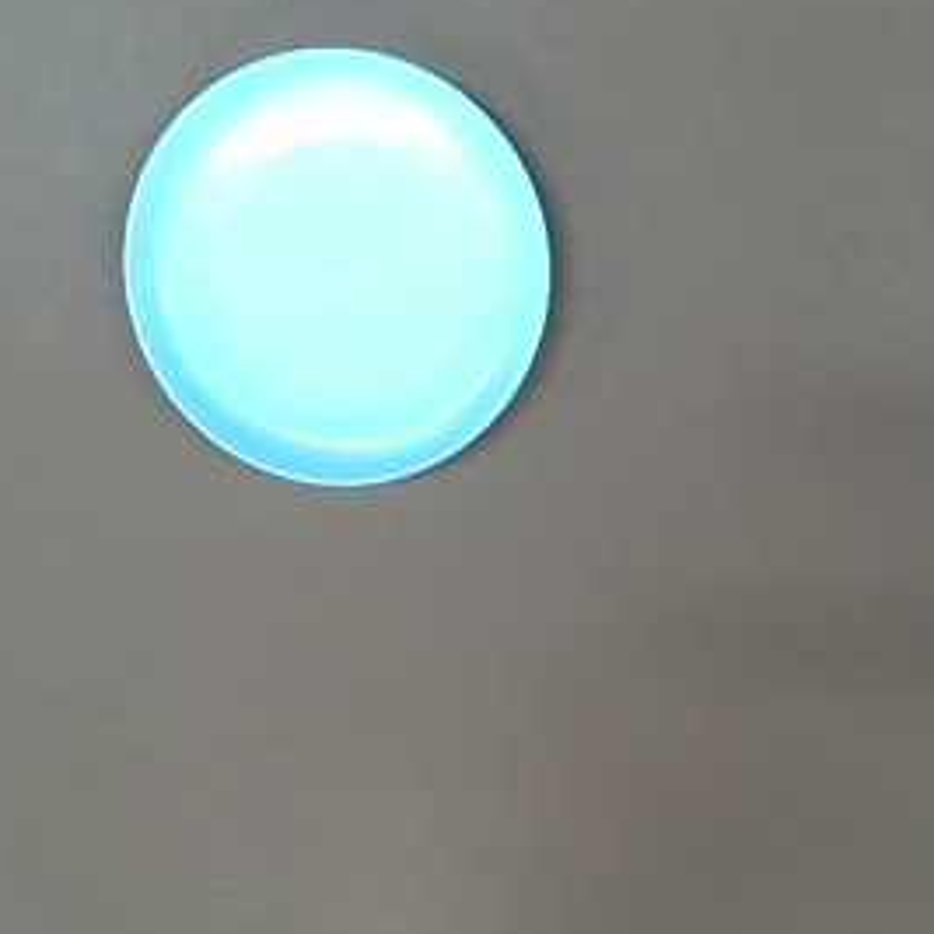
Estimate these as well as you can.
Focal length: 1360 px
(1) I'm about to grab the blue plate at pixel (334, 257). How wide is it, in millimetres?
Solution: 182 mm or so.
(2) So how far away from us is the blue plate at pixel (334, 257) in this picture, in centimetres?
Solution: I'd estimate 59.2 cm.
